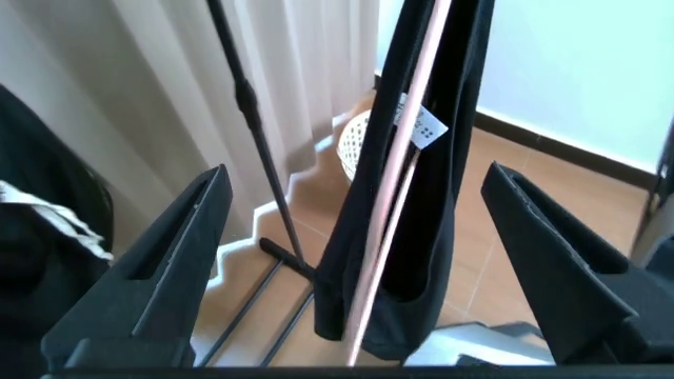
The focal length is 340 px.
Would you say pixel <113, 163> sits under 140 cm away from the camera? Yes.
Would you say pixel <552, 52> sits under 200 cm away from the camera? Yes.
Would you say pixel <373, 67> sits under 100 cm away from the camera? No.
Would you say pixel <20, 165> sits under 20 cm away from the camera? No.
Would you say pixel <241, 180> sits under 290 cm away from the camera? Yes.
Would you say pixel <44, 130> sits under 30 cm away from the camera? No.
